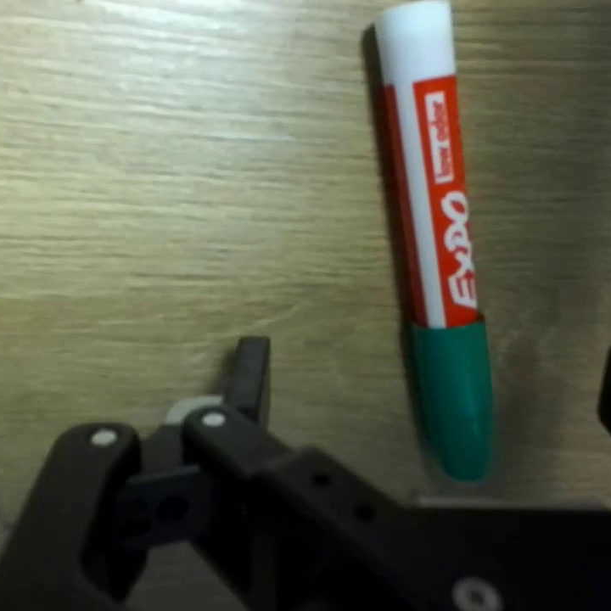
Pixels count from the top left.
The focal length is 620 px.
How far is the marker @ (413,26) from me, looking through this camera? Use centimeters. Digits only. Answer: 14.8
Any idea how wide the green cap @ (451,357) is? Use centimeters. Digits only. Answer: 2.1
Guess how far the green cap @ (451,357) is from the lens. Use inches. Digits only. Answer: 6.8
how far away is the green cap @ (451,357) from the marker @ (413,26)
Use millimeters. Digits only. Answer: 86
